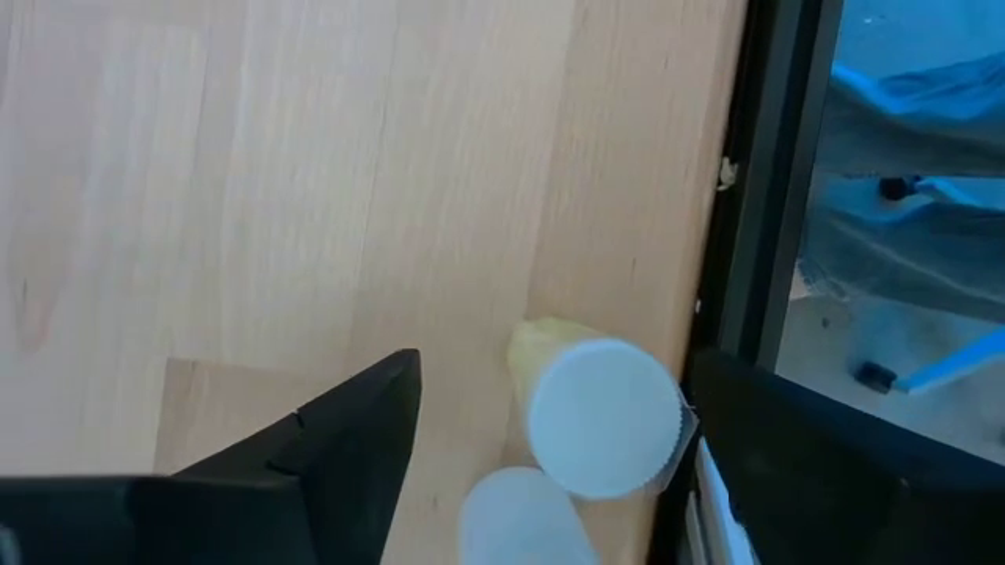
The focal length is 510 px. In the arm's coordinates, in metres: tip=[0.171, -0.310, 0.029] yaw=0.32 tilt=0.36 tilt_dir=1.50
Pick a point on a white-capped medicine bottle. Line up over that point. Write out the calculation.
White-capped medicine bottle: at (605, 415)
Where the gripper would land: (554, 376)
Offset right in the picture ~ 0.003 m
Offset up in the picture ~ -0.002 m
Picture right, in the arm's axes = (cos(yaw), sin(yaw)) = (cos(0.32), sin(0.32)) = (0.949, 0.315)
Picture up, in the arm's axes = (-sin(yaw), cos(yaw)) = (-0.315, 0.949)
Move = offset right * picture right + offset up * picture up = 0.003 * (0.949, 0.315) + (-0.002) * (-0.315, 0.949) = (0.003, -0.001) m
Target = tip + move = (0.171, -0.310) + (0.003, -0.001) = (0.174, -0.311) m
Distance to move = sqrt(0.003**2 + (-0.001)**2) = 0.003 m
Lined up before moving (within 0.02 m)? 0.003 < 0.02, so yes
